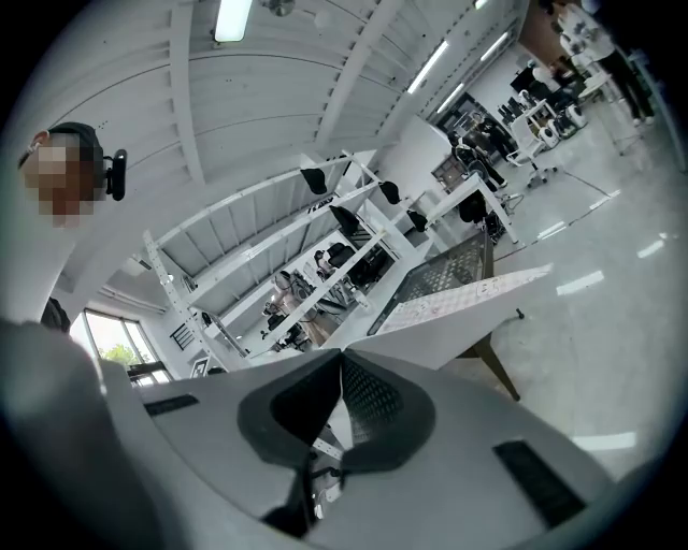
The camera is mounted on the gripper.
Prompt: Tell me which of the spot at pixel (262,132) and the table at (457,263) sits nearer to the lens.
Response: table at (457,263)

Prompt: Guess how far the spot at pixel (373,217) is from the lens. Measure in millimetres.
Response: 1945

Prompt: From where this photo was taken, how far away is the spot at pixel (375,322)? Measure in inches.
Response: 35.8

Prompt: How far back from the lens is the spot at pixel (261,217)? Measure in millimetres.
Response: 1252

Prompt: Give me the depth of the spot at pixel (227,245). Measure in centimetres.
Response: 115.2

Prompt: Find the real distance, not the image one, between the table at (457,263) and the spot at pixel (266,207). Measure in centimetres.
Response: 138.1

